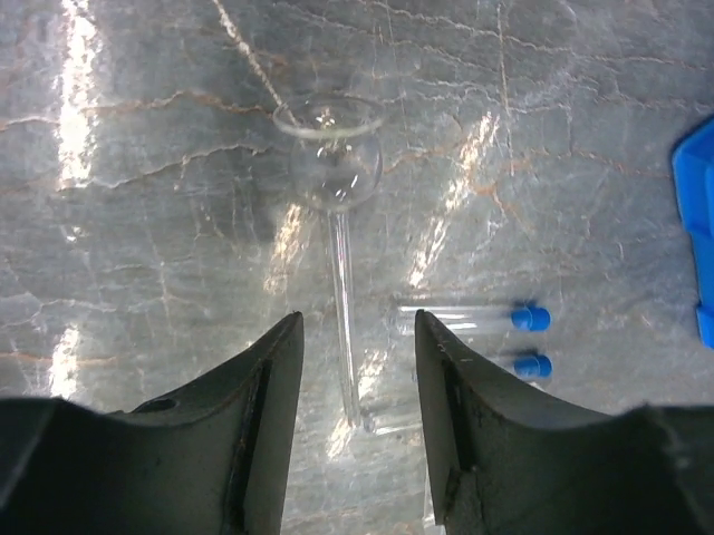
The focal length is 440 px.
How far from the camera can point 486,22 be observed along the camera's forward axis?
0.146 m

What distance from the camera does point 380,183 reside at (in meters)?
0.167

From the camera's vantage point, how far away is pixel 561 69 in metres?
0.164

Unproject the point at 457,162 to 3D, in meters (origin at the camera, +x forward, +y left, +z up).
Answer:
(0.172, -0.037, 0.042)

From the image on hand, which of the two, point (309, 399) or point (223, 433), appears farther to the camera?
point (309, 399)

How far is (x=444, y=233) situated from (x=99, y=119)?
0.132m

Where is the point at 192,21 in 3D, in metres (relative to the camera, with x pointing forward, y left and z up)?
(0.122, 0.048, 0.070)

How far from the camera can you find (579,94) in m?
0.172

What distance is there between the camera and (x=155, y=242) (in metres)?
0.154

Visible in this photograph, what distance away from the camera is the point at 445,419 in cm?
9.5

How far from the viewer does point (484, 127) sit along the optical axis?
16.7 centimetres

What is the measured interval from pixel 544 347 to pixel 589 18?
0.171m

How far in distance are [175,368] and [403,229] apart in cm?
11.4

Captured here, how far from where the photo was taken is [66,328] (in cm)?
16.2

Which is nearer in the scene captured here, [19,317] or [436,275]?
[19,317]

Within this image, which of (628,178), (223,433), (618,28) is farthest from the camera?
(628,178)

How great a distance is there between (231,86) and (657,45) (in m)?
0.163

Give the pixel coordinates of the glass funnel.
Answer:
[331, 156]
